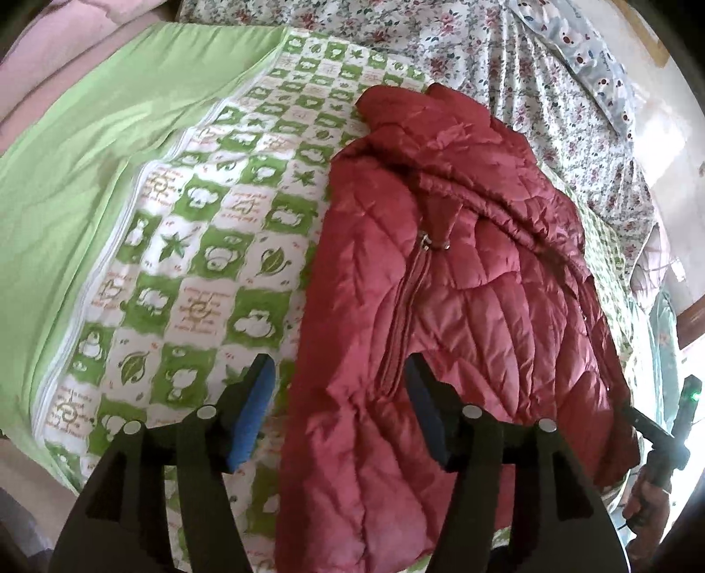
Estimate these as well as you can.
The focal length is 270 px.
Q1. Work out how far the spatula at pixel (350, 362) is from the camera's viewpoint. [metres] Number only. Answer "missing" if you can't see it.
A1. missing

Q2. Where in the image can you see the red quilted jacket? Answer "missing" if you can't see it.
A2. (463, 308)

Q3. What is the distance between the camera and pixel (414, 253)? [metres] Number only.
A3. 0.216

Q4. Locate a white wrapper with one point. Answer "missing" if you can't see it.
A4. missing

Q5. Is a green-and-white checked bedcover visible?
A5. Yes.

